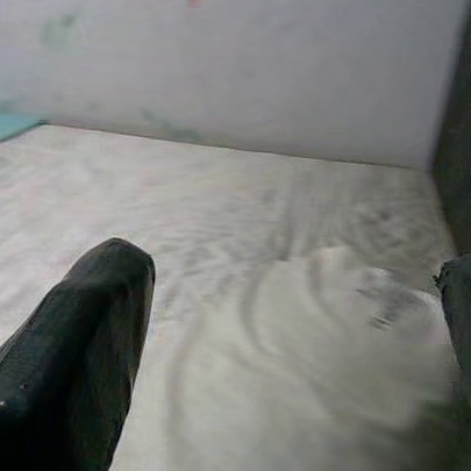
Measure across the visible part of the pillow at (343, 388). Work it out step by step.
Real span ~ 31.2 cm
Edges: (149, 388), (454, 388)
Span in the image = 454 - 149 = 305 px
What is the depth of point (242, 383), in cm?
43.5
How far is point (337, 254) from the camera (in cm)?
67.5
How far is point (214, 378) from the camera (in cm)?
43.9
